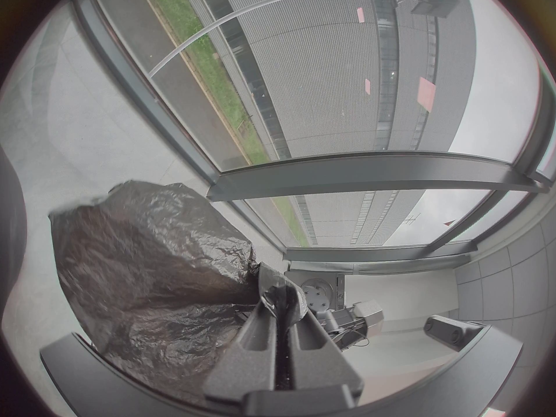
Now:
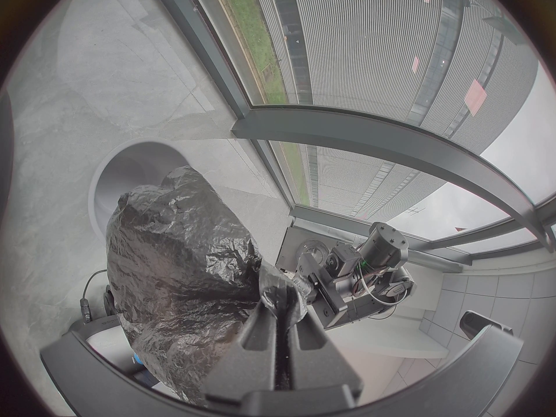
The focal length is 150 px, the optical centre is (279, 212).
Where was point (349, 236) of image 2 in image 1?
[348, 265]
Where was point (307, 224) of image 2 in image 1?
[304, 265]
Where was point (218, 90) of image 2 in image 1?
[189, 165]
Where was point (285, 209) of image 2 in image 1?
[277, 255]
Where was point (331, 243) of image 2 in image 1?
[331, 277]
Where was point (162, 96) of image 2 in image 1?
[143, 179]
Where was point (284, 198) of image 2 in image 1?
[273, 245]
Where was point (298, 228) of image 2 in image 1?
[296, 270]
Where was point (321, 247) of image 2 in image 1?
[321, 284]
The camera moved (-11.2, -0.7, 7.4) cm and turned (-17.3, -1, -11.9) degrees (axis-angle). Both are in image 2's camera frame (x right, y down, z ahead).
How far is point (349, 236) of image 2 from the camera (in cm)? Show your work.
Match in image 1: (348, 265)
Lens distortion: too large to triangulate
Depth ~ 204.4 cm
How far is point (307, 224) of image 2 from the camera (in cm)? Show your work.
Match in image 1: (304, 265)
Lens distortion: small
Without the rotation = (304, 265) rotated by (17.3, 1, 11.9) degrees = (299, 222)
Parallax in x = 299 - 307 = -8 px, too small to triangulate
Depth ~ 221.5 cm
